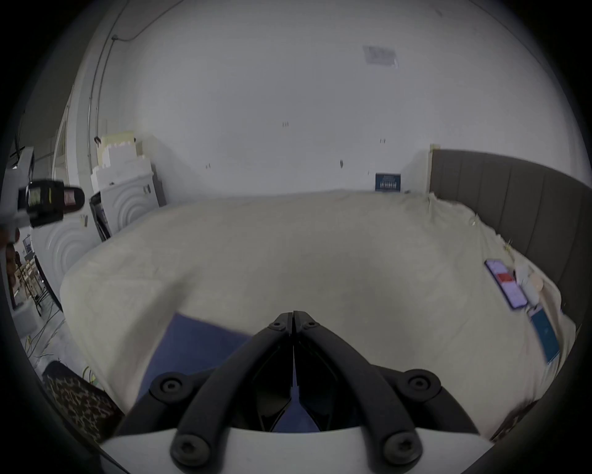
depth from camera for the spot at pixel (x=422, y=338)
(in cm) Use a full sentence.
Measured from the camera, the spot at pixel (x=422, y=338) is 18.5 centimeters away.
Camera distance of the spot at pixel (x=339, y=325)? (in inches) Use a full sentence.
Relative to the camera, the spot at pixel (x=339, y=325) sits at a depth of 9.4 inches.
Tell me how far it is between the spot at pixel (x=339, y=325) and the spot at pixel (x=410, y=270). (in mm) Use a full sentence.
A straight line from the spot at pixel (x=339, y=325) to the spot at pixel (x=410, y=270) would be 205 millimeters long.
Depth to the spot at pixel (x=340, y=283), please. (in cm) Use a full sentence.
Looking through the camera, the spot at pixel (x=340, y=283) is about 31.8 centimeters away.
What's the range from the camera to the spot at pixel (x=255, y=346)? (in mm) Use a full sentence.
The distance from the camera to the spot at pixel (x=255, y=346) is 67 millimeters.
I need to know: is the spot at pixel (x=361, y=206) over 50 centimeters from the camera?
yep
